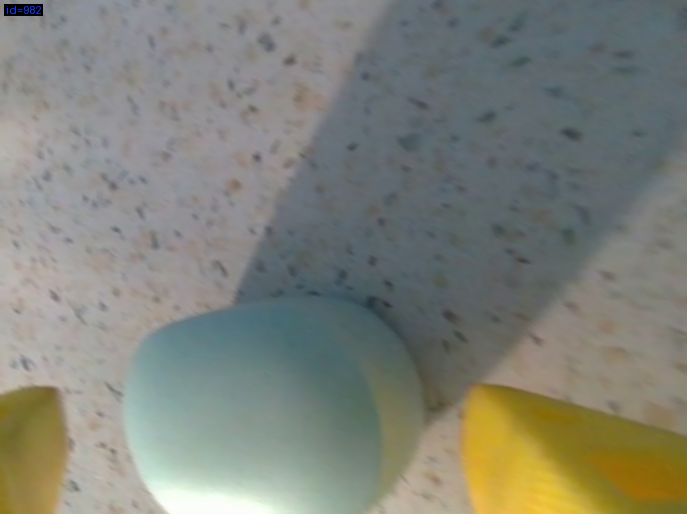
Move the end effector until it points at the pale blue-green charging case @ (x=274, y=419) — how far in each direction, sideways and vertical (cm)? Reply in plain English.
It needs 0.2 cm right and 0.2 cm down.
